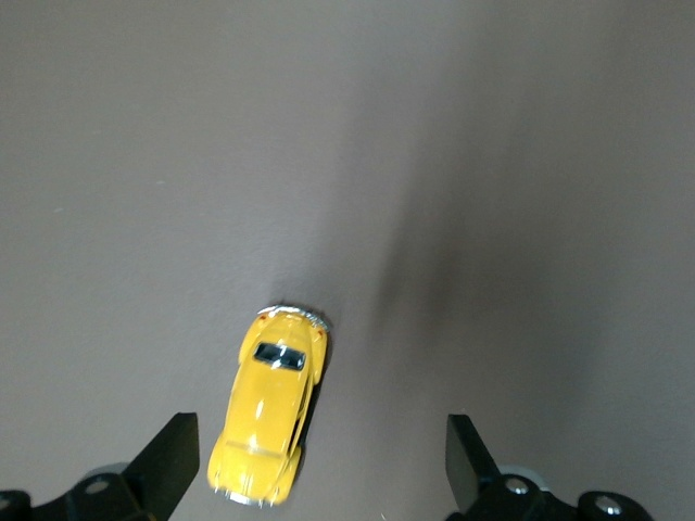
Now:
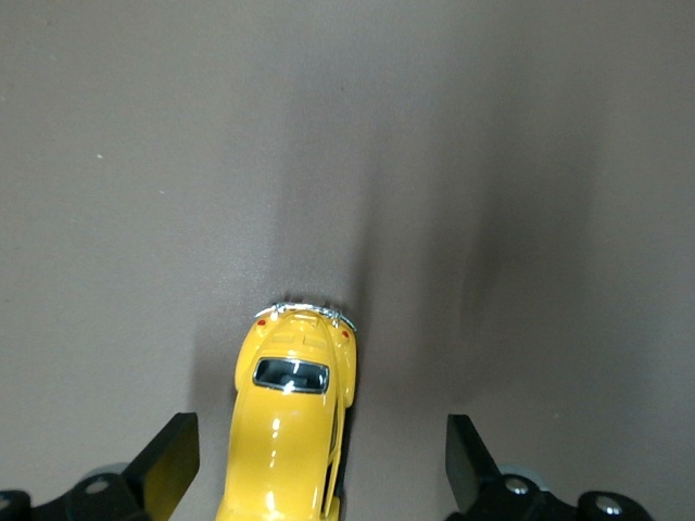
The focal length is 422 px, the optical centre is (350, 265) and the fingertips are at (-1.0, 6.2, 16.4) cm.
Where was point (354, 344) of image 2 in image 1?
[325, 340]
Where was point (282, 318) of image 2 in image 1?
[277, 316]
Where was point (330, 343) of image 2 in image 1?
[309, 338]
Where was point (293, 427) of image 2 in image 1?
[276, 391]
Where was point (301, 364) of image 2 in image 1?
[287, 349]
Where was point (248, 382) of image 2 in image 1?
[249, 358]
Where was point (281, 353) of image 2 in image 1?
[274, 340]
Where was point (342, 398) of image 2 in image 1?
[312, 377]
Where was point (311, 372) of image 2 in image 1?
[293, 356]
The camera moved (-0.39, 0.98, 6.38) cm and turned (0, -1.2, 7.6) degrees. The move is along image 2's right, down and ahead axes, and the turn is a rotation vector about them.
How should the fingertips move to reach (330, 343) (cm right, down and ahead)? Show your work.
Same point in image 1: (309, 338)
Lens distortion: small
With the camera's turn undone = (309, 338) rotated by (0, 1.2, -7.6) degrees = (328, 342)
Shift in x = 328 − 330 = -2 px, too small to triangulate
Depth by eye ≈ 15.6 cm
Right of the camera = (x − centre x) × depth / focal length = (330 − 350) × 15.6 / 422 = -0.7 cm
Down from the camera = (y − centre y) × depth / focal length = (343 − 265) × 15.6 / 422 = 2.9 cm
From the fingertips = (right, down, depth) − fingertips = (-0.7, 2.9, 15.6) − (-1.0, 6.2, 16.4) = (0.3, -3.3, -0.8) cm
Is that point where the fingertips would close? no
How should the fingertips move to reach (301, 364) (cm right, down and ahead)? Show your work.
Same point in image 1: (287, 349)
Lens distortion: small
With the camera's turn undone = (287, 349) rotated by (0, 1.2, -7.6) degrees = (308, 356)
Shift in y = 356 − 364 = -8 px, too small to triangulate
Depth by eye ≈ 14.6 cm
Right of the camera = (x − centre x) × depth / focal length = (301 − 350) × 14.6 / 422 = -1.7 cm
Down from the camera = (y − centre y) × depth / focal length = (364 − 265) × 14.6 / 422 = 3.4 cm
From the fingertips = (right, down, depth) − fingertips = (-1.7, 3.4, 14.6) − (-1.0, 6.2, 16.4) = (-0.7, -2.8, -1.8) cm
Is that point where the fingertips would close? no
